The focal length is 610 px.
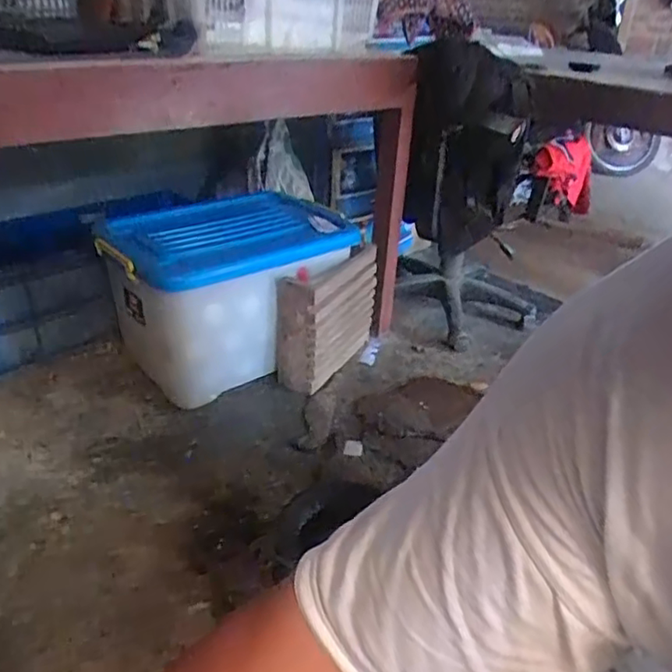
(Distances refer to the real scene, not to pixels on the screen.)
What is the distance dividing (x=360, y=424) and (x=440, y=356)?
1.300ft

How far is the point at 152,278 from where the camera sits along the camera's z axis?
1263 mm

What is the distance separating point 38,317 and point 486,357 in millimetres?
1141

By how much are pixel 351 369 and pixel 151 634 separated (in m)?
0.80

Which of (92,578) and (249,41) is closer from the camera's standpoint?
(92,578)

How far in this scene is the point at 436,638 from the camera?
281 mm

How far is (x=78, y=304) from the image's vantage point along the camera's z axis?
1.46 m

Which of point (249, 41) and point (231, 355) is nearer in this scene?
point (249, 41)

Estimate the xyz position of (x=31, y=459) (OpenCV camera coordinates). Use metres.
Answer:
(-0.611, 0.248, 1.228)

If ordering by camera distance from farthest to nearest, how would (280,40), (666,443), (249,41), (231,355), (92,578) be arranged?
1. (231,355)
2. (280,40)
3. (249,41)
4. (92,578)
5. (666,443)

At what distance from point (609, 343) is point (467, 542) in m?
0.11

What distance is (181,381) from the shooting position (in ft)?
4.55

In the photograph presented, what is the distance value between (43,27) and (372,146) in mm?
921

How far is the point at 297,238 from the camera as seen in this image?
1.44m

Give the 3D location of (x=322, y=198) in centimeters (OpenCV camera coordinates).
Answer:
(-3.8, -38.6, 171.6)

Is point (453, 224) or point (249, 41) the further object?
point (453, 224)

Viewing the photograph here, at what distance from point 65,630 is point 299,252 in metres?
0.86

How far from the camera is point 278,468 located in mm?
1261

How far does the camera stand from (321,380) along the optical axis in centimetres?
146.5

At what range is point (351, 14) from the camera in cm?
122.8

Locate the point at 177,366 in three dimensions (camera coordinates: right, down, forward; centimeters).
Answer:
(-35.3, 6.7, 136.4)

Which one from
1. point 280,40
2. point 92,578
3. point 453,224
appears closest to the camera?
point 92,578

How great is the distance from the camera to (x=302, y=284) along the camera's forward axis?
55.78 inches
